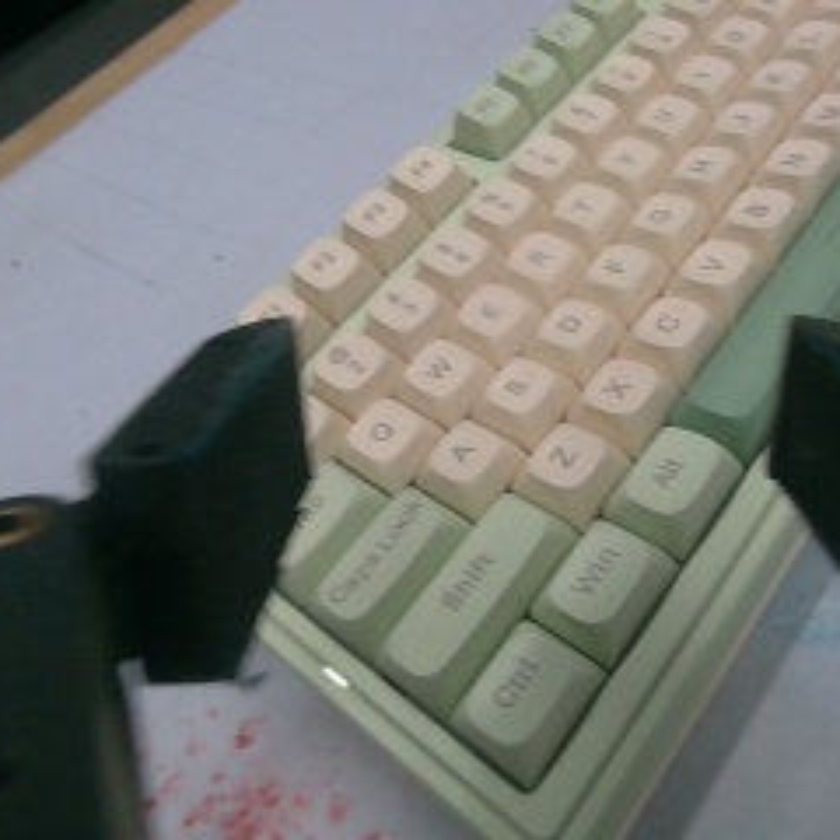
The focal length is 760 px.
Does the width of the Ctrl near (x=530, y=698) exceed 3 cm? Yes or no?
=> No.
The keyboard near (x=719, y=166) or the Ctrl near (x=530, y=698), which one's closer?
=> The Ctrl.
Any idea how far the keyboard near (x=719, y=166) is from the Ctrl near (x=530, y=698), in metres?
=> About 0.131 m.
